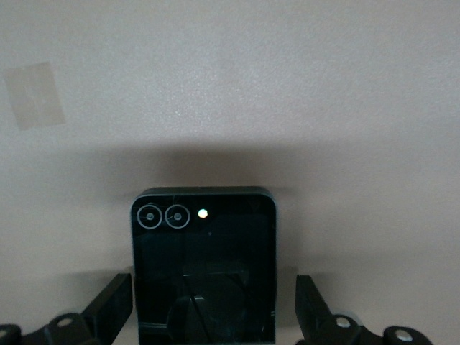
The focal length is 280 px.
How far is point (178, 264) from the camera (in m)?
0.13
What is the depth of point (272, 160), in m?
0.15
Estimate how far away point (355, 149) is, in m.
0.15
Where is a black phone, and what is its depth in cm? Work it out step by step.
Location: (205, 240)
Edges: (134, 266), (275, 264)
Apparent size = √((275 − 134)² + (266 − 264)²) = 141 px
Physical size ≈ 6.7 cm
Depth = focal length × physical size / apparent size = 280 × 6.7 / 141 = 13.3 cm
